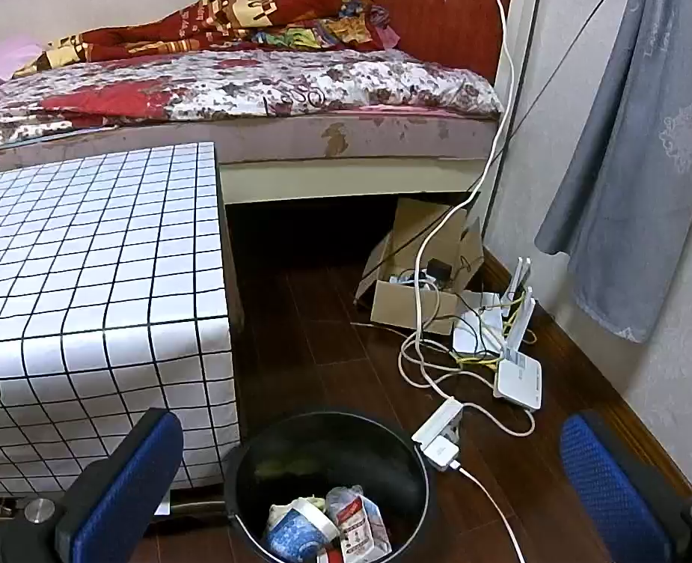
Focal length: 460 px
<question>Would point x=435, y=207 be more than 70 cm from the camera in this shot?</question>
<answer>yes</answer>
<question>At what distance from the camera does the bed near x=216, y=95 appear?</question>
<answer>Estimated at 86.6 cm.</answer>
<question>Report the depth value at the open cardboard box near x=396, y=307.</question>
<answer>The camera is 105.9 cm from the open cardboard box near x=396, y=307.</answer>
<question>Camera-to-wood floor near x=336, y=350 range?</question>
<answer>Roughly 102.5 cm.</answer>
<question>If you measured straight from the white-and-red carton near x=362, y=525 to point x=428, y=220 with a ruler, what would you get?</question>
<answer>86.4 cm or so.</answer>
<question>Range to the white-and-red carton near x=362, y=525?</question>
<answer>Approximately 53.3 cm.</answer>
